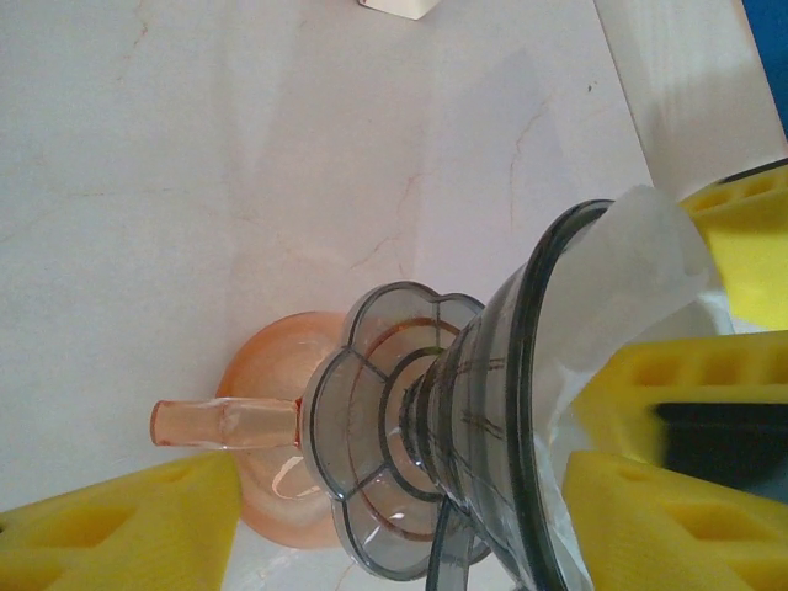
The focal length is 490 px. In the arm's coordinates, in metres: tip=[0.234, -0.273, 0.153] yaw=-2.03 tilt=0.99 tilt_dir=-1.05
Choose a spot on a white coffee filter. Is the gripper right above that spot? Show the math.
White coffee filter: pixel (628, 283)
Where the gripper would land: (402, 475)
Error right in the image: about 0.022 m
Error up in the image: about 0.033 m
Image right, in the arm's axes = (cos(yaw), sin(yaw)) = (cos(-2.03), sin(-2.03)) = (-0.443, -0.896)
Image up, in the arm's axes = (-sin(yaw), cos(yaw)) = (0.896, -0.443)
Move = error right * image right + error up * image up = 0.022 * (-0.443, -0.896) + 0.033 * (0.896, -0.443) = (0.020, -0.034) m
Target = tip + move = (0.234, -0.273) + (0.020, -0.034) = (0.254, -0.307) m
Distance to move = sqrt(0.020^2 + (-0.034)^2) = 0.039 m
Lined up (within 0.02 m)? 0.039 >= 0.02, so no
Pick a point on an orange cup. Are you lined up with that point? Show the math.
Orange cup: pixel (265, 371)
Where the gripper would land: (402, 475)
Error right in the image: about 0.031 m, ignoring height (the point only appears left of the landing spot because of the viewpoint)
Error up in the image: about 0.041 m
Image right, in the arm's axes = (cos(yaw), sin(yaw)) = (cos(-2.03), sin(-2.03)) = (-0.443, -0.896)
Image up, in the arm's axes = (-sin(yaw), cos(yaw)) = (0.896, -0.443)
Move = error right * image right + error up * image up = 0.031 * (-0.443, -0.896) + 0.041 * (0.896, -0.443) = (0.023, -0.046) m
Target = tip + move = (0.234, -0.273) + (0.023, -0.046) = (0.257, -0.319) m
Distance to move = sqrt(0.023^2 + (-0.046)^2) = 0.051 m
Lined up (within 0.02 m)? 0.051 >= 0.02, so no
